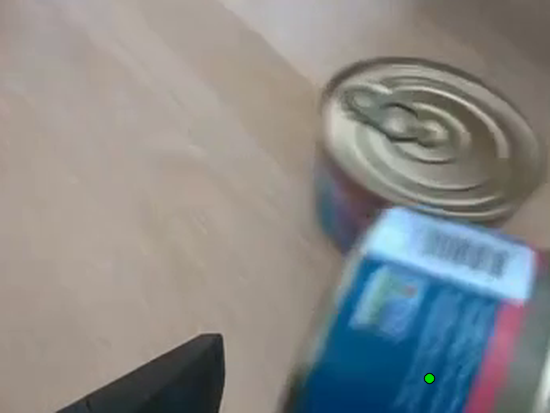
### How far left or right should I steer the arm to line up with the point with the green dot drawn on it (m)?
Right: 0.005 metres

